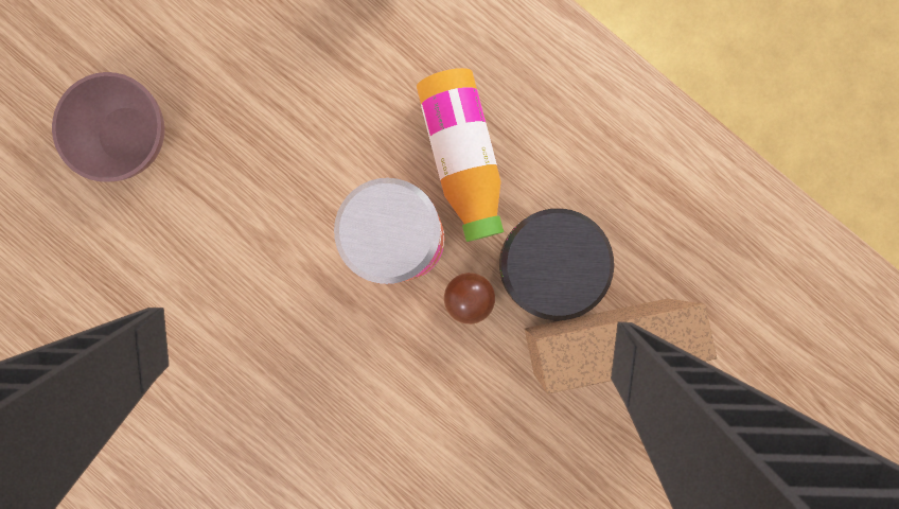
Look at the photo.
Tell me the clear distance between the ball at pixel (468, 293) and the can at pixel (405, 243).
17 mm
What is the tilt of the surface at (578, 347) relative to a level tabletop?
0 degrees
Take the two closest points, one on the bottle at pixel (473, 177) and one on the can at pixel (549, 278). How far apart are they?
4 mm
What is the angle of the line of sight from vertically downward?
2 degrees
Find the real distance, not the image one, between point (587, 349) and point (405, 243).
145 mm
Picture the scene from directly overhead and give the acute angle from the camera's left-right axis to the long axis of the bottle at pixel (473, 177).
76 degrees
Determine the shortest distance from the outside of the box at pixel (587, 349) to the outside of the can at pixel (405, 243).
87 mm
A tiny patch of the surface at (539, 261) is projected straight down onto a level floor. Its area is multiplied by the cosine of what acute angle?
0 degrees
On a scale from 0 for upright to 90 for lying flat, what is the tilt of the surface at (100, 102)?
41 degrees
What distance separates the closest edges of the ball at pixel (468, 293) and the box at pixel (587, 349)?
31 mm
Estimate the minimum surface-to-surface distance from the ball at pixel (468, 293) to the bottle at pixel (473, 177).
24 mm
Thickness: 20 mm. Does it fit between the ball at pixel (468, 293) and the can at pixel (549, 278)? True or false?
false
